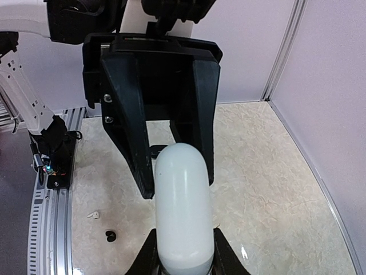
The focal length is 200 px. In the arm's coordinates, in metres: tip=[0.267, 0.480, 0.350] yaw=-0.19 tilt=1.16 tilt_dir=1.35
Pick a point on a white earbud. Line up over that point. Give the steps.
White earbud: at (93, 215)
Where the gripper would land: (186, 237)
Offset right in the picture ~ -0.191 m
Offset up in the picture ~ 0.110 m
Picture right, in the arm's axes = (cos(yaw), sin(yaw)) = (cos(-0.19), sin(-0.19)) = (0.982, -0.189)
Picture up, in the arm's axes = (-sin(yaw), cos(yaw)) = (0.189, 0.982)
Move = offset right * picture right + offset up * picture up = -0.191 * (0.982, -0.189) + 0.110 * (0.189, 0.982) = (-0.167, 0.144) m
New position = tip + move = (0.267, 0.480) + (-0.167, 0.144) = (0.100, 0.624) m
Distance to move = sqrt((-0.167)**2 + 0.144**2) = 0.221 m
Lined up to begin with (within 0.02 m)? 0.221 >= 0.02, so no
